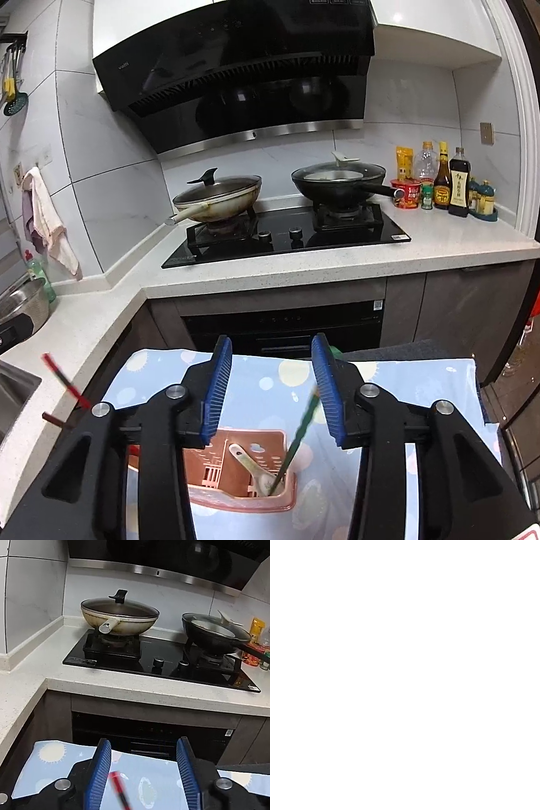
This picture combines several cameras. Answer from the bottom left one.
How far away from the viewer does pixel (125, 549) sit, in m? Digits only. 0.887
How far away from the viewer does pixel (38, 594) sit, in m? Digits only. 0.759
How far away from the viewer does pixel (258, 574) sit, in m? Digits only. 1.004
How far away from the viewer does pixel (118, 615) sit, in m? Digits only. 0.756
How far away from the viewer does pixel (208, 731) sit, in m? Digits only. 0.738
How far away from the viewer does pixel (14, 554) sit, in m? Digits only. 0.501
